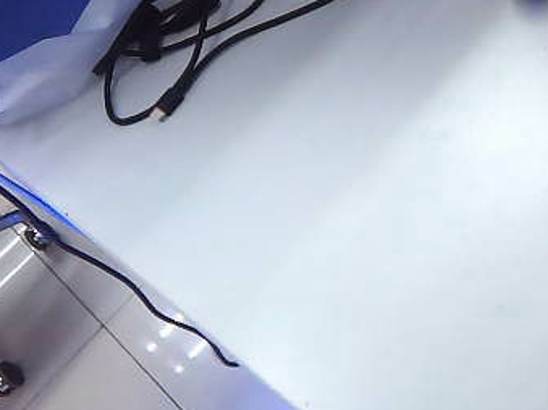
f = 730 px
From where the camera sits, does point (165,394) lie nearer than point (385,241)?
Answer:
no
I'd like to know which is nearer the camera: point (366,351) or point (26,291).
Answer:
point (366,351)
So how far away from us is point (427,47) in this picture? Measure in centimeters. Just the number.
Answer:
41.8
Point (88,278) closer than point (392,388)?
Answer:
no
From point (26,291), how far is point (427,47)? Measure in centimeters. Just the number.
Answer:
156.3
